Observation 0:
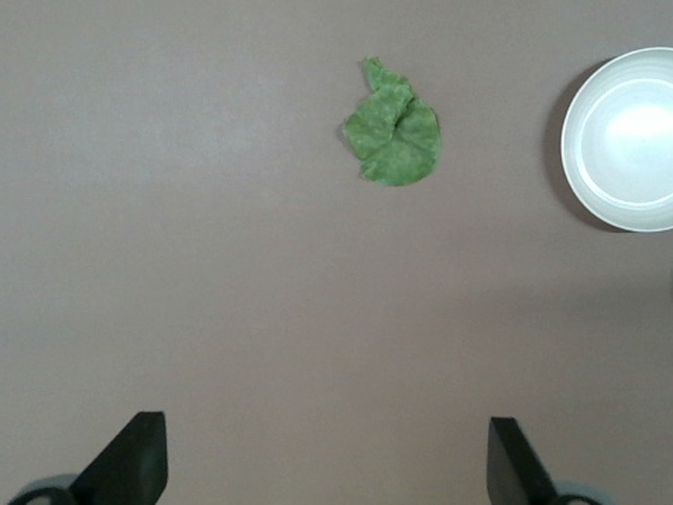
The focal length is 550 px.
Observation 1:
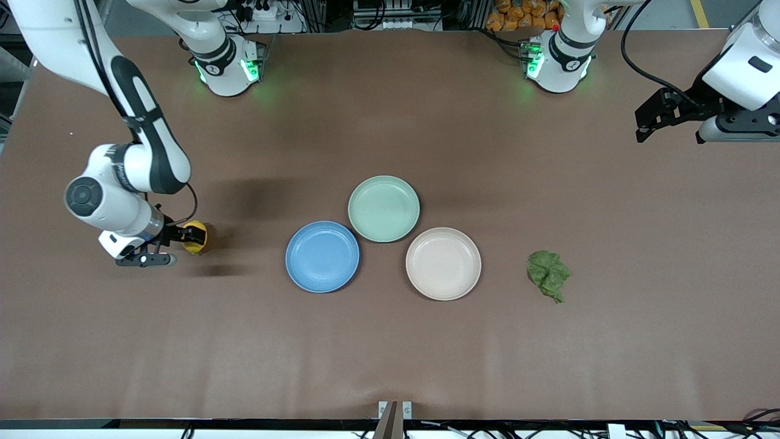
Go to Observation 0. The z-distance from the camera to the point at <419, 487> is 0.68 metres.
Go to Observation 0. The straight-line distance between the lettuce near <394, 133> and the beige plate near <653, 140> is 0.29 metres.
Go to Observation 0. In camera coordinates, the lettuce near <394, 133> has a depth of 0.61 metres.
